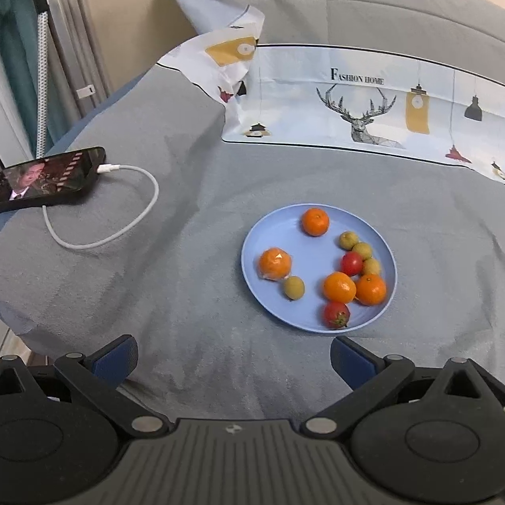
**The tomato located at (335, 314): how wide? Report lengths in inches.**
1.2 in

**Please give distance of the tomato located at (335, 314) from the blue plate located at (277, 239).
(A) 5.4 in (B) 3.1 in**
A

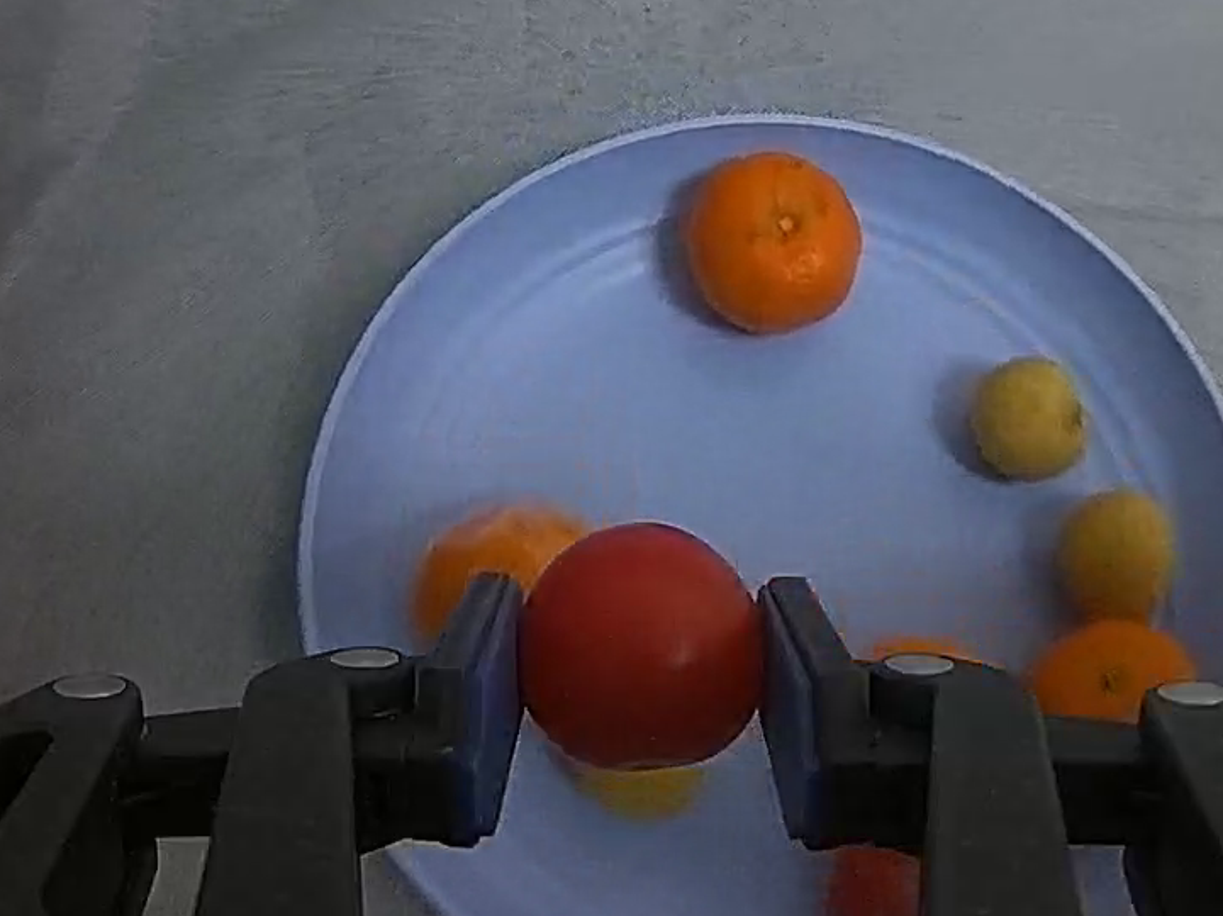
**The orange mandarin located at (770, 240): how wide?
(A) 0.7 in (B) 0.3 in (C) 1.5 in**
C

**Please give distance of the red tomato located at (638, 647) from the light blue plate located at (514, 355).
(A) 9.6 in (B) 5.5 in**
B

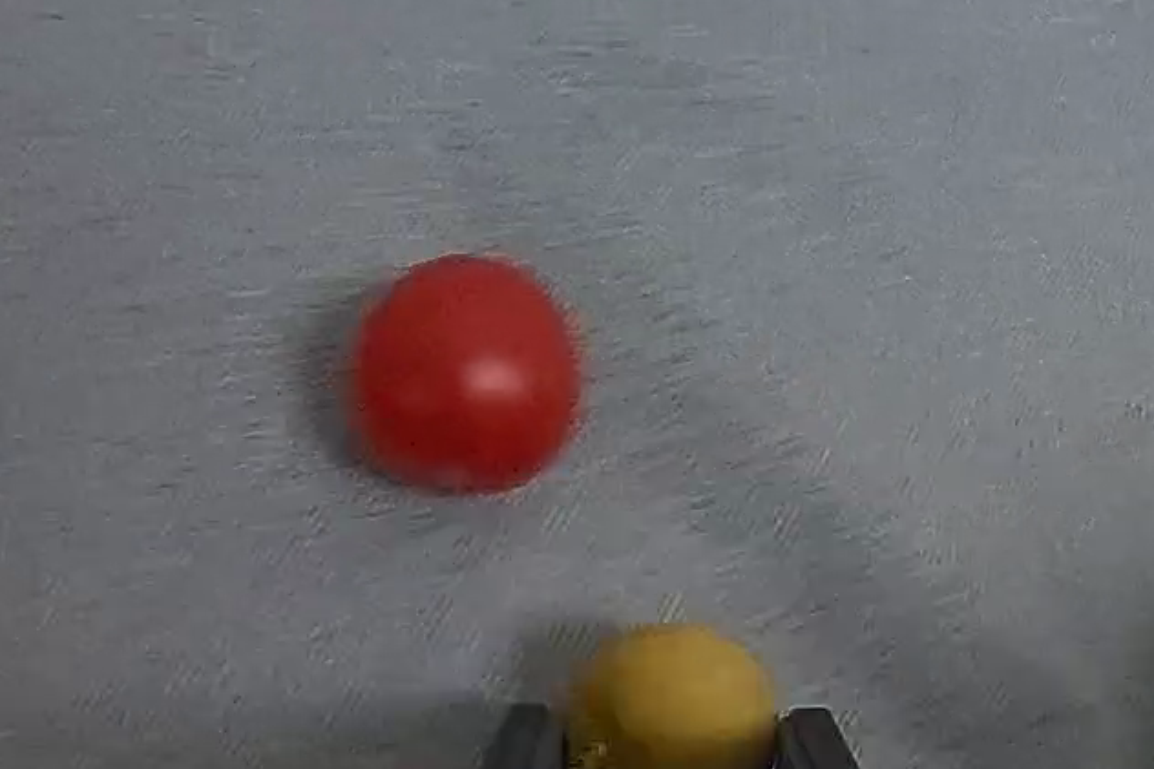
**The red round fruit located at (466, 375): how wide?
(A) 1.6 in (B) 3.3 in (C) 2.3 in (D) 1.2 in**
D

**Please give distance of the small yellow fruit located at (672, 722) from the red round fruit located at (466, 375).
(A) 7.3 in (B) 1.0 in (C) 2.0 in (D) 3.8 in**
C

